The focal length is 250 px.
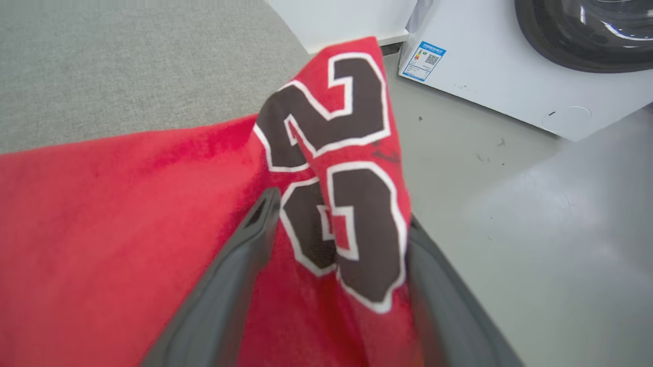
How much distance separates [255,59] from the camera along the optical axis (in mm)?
202

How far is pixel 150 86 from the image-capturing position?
0.533ft

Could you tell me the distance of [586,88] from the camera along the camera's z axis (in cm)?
60.7

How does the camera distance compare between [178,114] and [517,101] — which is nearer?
[178,114]

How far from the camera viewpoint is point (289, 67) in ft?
0.69

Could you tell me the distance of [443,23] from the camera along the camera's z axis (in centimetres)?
57.4

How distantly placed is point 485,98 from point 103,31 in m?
0.84

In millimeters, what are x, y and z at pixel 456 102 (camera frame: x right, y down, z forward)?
(394, -235, 744)

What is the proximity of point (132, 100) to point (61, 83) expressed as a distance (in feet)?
0.15

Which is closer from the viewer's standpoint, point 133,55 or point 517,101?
point 133,55

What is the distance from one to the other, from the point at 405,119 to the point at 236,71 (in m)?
0.58

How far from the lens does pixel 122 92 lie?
15.6 centimetres

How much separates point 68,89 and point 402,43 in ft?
2.67

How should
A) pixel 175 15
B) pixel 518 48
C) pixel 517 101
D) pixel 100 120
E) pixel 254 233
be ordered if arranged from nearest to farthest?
1. pixel 254 233
2. pixel 100 120
3. pixel 175 15
4. pixel 518 48
5. pixel 517 101

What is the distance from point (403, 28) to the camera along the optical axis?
717 mm

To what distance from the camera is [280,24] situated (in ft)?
0.81

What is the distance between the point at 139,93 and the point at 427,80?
726 millimetres

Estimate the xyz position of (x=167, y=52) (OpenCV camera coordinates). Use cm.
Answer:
(-11.8, -9.5, 18.1)

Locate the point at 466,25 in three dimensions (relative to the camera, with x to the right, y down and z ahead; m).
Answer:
(0.327, -0.359, 0.564)

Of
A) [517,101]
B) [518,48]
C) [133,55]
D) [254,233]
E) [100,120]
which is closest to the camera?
[254,233]

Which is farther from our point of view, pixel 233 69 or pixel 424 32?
pixel 424 32

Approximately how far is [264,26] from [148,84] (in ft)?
0.41

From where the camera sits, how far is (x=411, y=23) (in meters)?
0.69
